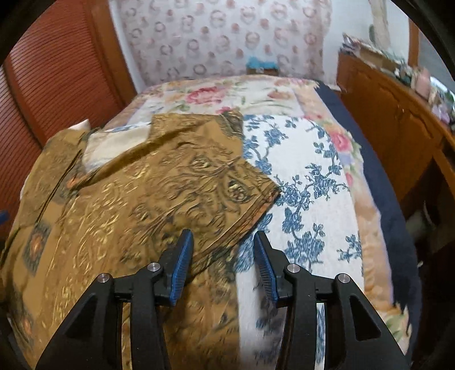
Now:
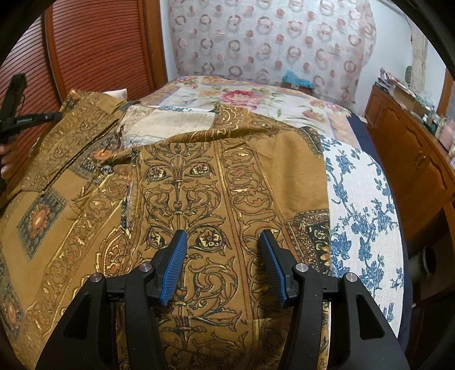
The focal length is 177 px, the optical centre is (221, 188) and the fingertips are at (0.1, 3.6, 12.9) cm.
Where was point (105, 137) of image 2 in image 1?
[74, 167]
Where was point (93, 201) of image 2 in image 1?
[68, 220]
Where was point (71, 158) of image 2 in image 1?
[52, 191]
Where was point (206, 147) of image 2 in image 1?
[144, 158]
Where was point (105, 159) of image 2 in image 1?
[73, 186]
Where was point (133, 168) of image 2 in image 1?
[92, 188]
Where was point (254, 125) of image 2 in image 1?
[180, 127]
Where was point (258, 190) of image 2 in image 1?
[185, 183]
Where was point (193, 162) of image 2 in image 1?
[132, 173]
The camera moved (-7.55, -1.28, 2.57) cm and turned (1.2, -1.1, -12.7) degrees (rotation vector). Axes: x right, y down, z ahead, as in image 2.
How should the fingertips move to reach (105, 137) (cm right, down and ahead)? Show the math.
In image 1: (74, 167)
Lens distortion: too large to triangulate
Estimated depth: about 22.4 cm
Right of the camera: about -18.1 cm
Down from the camera: about -8.0 cm
From the fingertips = (right, down, depth) - fingertips = (-18.1, -8.0, 22.4) - (0.1, 3.6, 12.9) = (-18.2, -11.6, 9.5) cm
Is that point where the fingertips would close? no
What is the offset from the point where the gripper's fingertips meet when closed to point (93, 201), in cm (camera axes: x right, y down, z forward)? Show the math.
In image 1: (68, 220)
Lens distortion: too large to triangulate
Estimated depth: about 14.6 cm
Right of the camera: about -13.2 cm
Down from the camera: about 1.3 cm
From the fingertips = (right, down, depth) - fingertips = (-13.2, 1.3, 14.6) - (0.1, 3.6, 12.9) = (-13.3, -2.3, 1.7) cm
Is that point where the fingertips would close? no
